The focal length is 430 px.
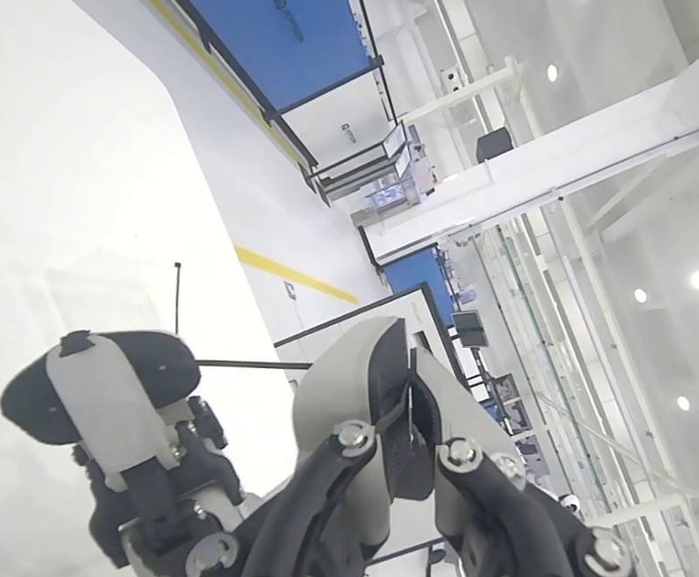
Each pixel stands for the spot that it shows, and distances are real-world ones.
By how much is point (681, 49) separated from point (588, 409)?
340.6cm

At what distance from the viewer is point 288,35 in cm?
262.5

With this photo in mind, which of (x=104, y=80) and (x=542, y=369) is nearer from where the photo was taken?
(x=104, y=80)

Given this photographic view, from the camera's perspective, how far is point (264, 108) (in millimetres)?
3086

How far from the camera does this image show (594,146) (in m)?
2.49

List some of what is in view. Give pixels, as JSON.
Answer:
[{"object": "zip tie", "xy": [249, 366]}]

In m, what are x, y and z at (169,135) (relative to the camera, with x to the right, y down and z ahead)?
(-0.228, -0.192, 0.587)

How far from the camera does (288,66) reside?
281.0 cm

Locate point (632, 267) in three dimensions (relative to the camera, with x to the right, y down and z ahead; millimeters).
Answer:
(2533, -206, 3380)

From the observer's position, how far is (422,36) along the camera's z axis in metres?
4.43

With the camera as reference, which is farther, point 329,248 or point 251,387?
point 329,248

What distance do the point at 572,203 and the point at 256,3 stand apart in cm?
330.0

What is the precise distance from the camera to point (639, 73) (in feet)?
8.70

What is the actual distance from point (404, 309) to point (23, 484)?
2.773 feet

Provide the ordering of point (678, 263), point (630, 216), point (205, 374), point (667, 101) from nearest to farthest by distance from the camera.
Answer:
point (205, 374)
point (667, 101)
point (678, 263)
point (630, 216)

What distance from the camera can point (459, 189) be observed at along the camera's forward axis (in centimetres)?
297.5

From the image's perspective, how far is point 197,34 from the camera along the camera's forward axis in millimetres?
2557

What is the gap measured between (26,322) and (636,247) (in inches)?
159.28
